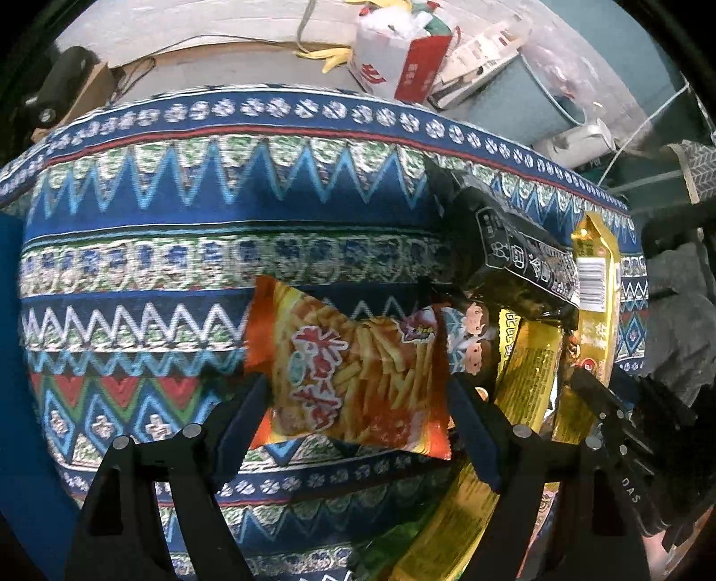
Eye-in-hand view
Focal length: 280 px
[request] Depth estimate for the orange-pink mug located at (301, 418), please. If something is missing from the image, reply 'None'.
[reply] None
[request] Can the camera see the blue zigzag-patterned woven cloth right now?
[reply] yes
